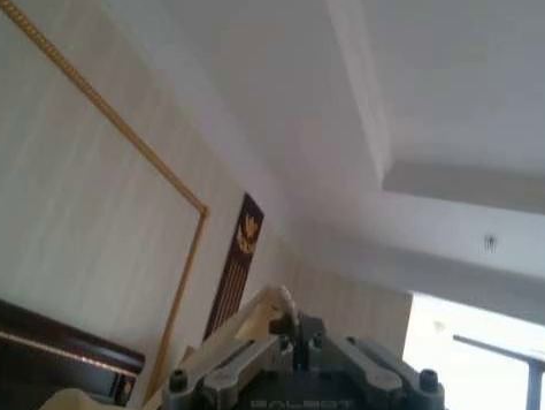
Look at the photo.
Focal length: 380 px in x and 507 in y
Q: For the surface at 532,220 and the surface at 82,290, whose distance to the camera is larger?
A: surface at 532,220
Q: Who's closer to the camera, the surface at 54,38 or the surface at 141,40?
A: surface at 54,38
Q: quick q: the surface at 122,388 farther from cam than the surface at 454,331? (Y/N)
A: N
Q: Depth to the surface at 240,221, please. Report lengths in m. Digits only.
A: 2.93
